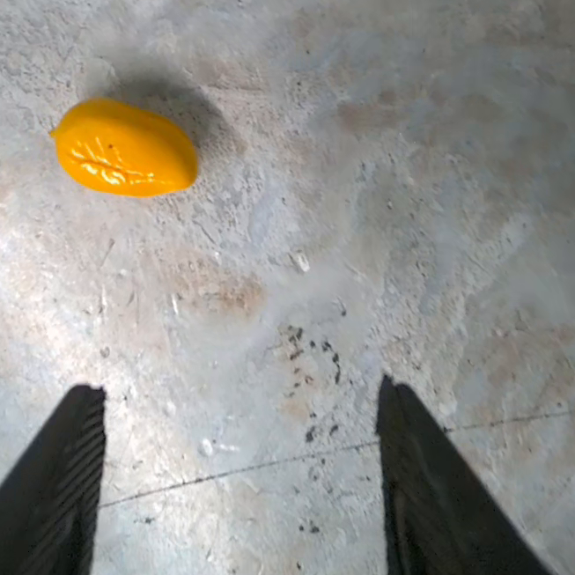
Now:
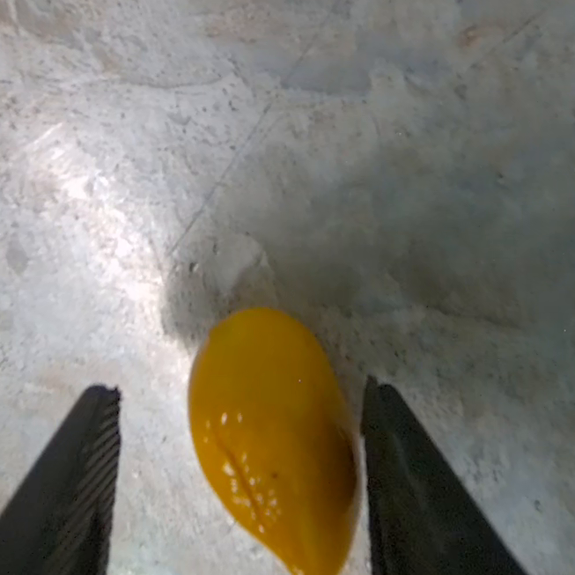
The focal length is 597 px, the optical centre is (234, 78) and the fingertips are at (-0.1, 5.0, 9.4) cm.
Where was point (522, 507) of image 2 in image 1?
[275, 204]
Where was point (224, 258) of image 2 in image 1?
[88, 75]
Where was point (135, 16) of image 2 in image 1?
out of view
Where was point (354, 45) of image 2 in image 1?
out of view
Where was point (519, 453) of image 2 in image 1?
[269, 168]
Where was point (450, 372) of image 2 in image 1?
[225, 125]
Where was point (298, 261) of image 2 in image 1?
[133, 70]
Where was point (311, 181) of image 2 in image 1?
[136, 19]
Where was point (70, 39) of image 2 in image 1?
out of view
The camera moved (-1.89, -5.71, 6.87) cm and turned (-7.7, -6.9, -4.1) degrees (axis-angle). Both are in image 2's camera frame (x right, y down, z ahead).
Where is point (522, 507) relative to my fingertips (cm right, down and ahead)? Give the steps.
Same point in image 1: (275, 204)
Lens distortion: small
With the camera's turn undone = (275, 204) rotated by (7.7, 6.9, 4.1) degrees = (340, 128)
Disparity in y = 128 − 507 = -379 px
Pixels from centre = 128 − 78 = 50 px
Depth = (focal length × move down − pixels from centre × move ahead) / disparity = (597 × (-5.71) − 50 × 6.87) / (-379) = (-3408.87 − 343.5) / (-379) = -3752.37 / (-379) = 9.9 cm
Right of the camera ≈ 4.8 cm
Down from the camera ≈ 6.7 cm
From the fingertips = (right, down, depth) − fingertips = (4.8, 6.7, 9.9) − (-0.1, 5.0, 9.4) = (4.9, 1.7, 0.5) cm
Between the fingers? maybe
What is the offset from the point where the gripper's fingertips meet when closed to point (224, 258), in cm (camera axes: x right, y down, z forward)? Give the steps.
Same point in image 1: (88, 75)
Lens distortion: small
With the camera's turn undone = (88, 75) rotated by (7.7, 6.9, 4.1) degrees = (165, -13)
Disparity in y = -13 − 258 = -271 px
Pixels from centre = -13 − 78 = -91 px
Depth = (focal length × move down − pixels from centre × move ahead) / disparity = (597 × (-5.71) − (-91) × 6.87) / (-271) = (-3408.87 − (-625.17)) / (-271) = -2783.7 / (-271) = 10.3 cm
Right of the camera ≈ -0.2 cm
Down from the camera ≈ 2.9 cm
From the fingertips = (right, down, depth) − fingertips = (-0.2, 2.9, 10.3) − (-0.1, 5.0, 9.4) = (-0.1, -2.1, 0.9) cm
Between the fingers? no
